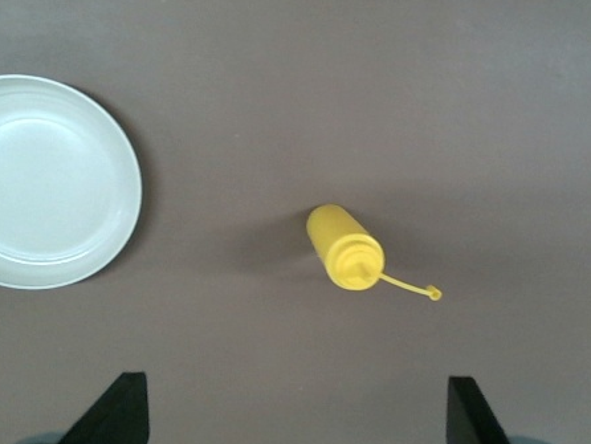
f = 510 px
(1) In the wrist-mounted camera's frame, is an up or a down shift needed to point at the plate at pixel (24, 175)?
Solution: up
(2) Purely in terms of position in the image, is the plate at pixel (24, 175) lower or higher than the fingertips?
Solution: higher
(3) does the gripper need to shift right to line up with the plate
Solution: nope
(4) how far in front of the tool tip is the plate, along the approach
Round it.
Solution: approximately 33 cm
